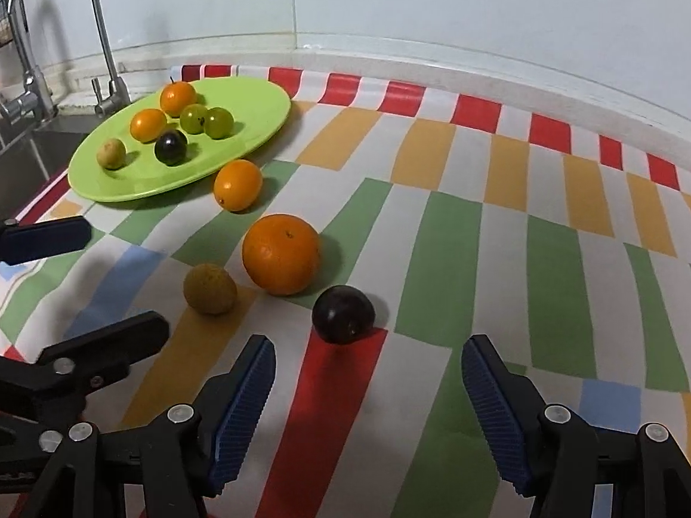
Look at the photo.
far object the tan round fruit vs the green plate: the green plate
width of the dark plum in scene: 2.8 centimeters
line length the tan round fruit near column 209, row 289 to the dark plum near column 343, row 314: 6.6 centimeters
